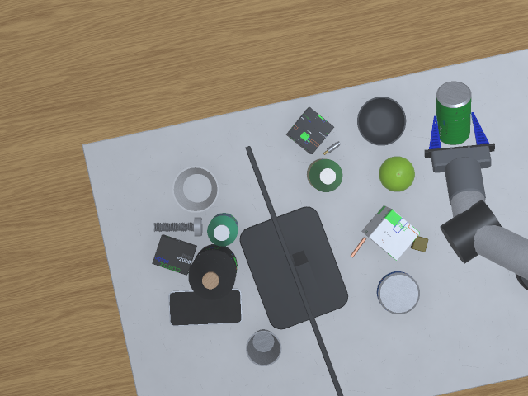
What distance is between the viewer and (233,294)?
262.6cm

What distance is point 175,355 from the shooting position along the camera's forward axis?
2.64m

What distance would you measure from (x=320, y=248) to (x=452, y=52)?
95.3cm

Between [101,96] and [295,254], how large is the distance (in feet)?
3.21

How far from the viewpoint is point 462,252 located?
7.526 feet

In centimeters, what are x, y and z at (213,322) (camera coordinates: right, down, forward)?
(-10.3, 25.5, 262.8)

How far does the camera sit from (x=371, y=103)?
260.8 cm

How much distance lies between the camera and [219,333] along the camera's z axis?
2.64 meters

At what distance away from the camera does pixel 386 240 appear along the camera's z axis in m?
2.46

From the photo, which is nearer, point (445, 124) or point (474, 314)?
point (445, 124)

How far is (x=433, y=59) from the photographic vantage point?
11.003 feet

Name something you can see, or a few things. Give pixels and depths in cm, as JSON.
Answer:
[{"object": "bottle", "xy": [213, 272], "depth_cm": 232.6}, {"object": "box", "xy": [309, 130], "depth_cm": 249.8}]

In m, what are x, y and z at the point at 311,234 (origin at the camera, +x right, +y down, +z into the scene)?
(0.096, 0.075, 2.620)

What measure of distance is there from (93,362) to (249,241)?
0.93 m

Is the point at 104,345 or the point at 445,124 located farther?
the point at 104,345

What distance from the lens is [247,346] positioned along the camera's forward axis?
100.29 inches

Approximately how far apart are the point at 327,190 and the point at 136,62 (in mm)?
1038

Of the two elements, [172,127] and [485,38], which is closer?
[172,127]
